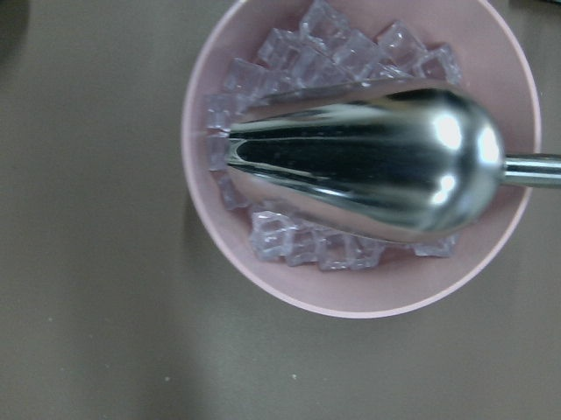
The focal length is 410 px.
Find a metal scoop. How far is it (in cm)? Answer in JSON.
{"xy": [400, 161], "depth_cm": 20.7}
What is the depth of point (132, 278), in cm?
30.7
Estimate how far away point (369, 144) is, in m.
0.208
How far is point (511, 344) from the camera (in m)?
0.345
